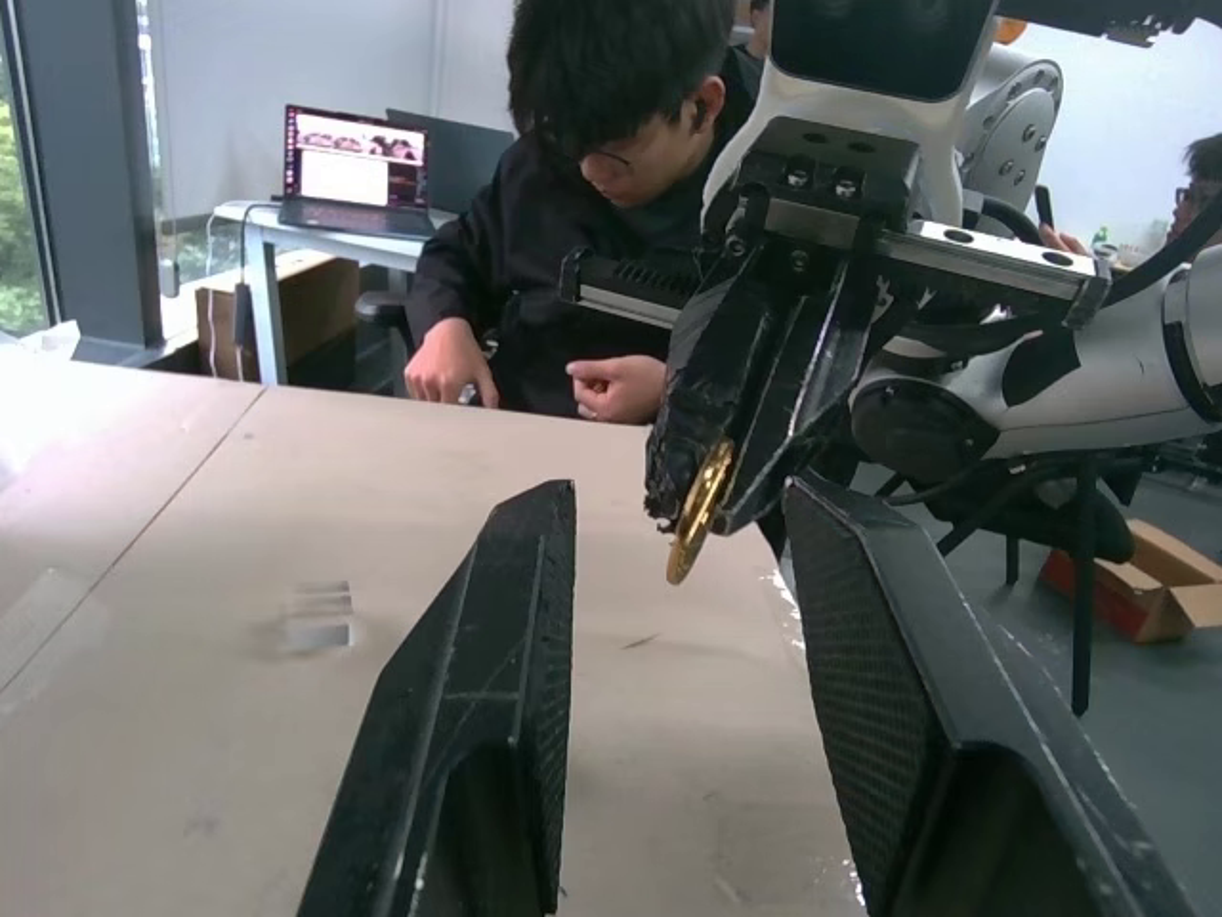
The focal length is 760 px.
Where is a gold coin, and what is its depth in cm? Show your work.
Location: (711, 482)
Endpoints: (671, 583), (726, 440)
Size in pixels = √((726 - 671)² + (583 - 440)²) = 153 px
Real size ≈ 2.4 cm
Depth = focal length · real size / size in pixels = 760 · 2.4 / 153 = 11.9 cm
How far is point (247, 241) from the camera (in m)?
1.339
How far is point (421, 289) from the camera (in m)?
0.989
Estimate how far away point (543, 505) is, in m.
0.086
